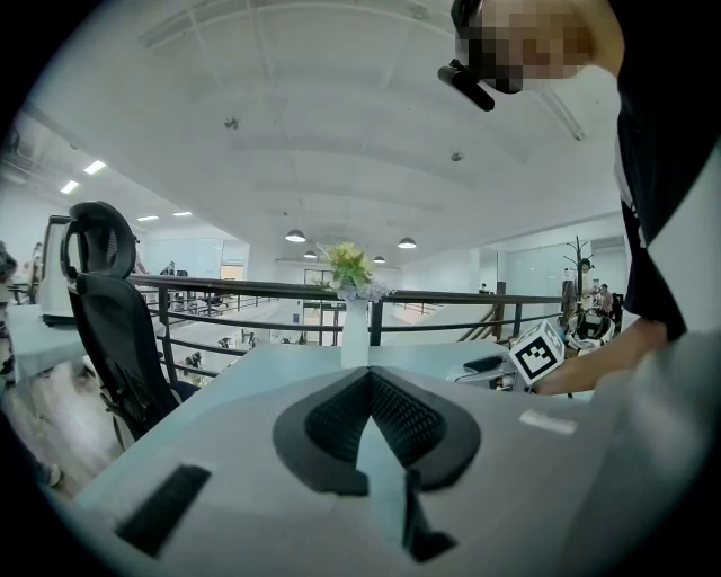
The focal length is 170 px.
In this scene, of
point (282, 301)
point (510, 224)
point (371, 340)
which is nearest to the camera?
point (371, 340)

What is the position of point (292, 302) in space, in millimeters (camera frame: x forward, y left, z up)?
(7147, 3202, -722)

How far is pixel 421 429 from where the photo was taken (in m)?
0.063

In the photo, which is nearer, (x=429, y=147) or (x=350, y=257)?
(x=350, y=257)

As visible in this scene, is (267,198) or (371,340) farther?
(267,198)

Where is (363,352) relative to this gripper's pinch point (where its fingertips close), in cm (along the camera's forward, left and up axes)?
(43.6, 1.4, -16.7)

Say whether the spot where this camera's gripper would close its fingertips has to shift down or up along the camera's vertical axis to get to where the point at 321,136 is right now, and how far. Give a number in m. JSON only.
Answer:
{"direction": "up", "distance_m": 2.712}

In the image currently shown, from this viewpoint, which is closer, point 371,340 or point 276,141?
point 371,340

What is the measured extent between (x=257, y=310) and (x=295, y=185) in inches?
148.12

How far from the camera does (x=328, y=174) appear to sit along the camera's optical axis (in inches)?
135.40

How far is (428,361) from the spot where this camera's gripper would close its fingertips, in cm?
62.5

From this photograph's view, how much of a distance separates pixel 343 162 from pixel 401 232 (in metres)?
3.282

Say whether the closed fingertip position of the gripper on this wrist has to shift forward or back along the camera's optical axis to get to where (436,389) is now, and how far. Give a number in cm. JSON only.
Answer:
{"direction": "back", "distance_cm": 3.3}

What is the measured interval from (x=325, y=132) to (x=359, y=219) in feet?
9.921

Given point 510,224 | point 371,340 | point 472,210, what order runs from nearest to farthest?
point 371,340 < point 510,224 < point 472,210

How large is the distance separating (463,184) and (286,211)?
16.144ft

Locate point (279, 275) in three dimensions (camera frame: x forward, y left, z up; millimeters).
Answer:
(6303, 3356, 424)

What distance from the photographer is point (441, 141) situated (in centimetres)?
230.1

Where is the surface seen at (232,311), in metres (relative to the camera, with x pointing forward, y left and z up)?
(3.789, 3.472, -0.667)

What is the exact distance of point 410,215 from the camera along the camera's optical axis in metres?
4.978

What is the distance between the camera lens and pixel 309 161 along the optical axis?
301.2 cm

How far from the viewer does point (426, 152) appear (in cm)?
262.9

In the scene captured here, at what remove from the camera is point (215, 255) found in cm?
400.9

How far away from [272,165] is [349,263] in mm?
4076

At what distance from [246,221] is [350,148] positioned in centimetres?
336.2

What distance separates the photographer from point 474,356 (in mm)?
646

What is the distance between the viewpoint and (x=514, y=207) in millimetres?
2542
